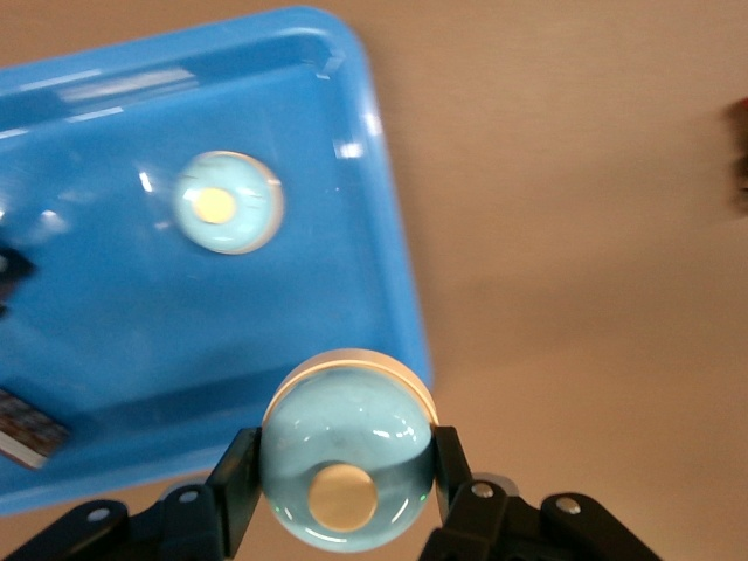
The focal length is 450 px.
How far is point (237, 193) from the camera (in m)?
0.260
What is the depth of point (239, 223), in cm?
26.5
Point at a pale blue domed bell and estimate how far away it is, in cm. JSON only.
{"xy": [346, 458], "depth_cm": 12.9}
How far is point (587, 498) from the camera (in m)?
0.105
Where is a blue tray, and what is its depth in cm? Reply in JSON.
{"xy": [154, 341], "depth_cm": 31.6}
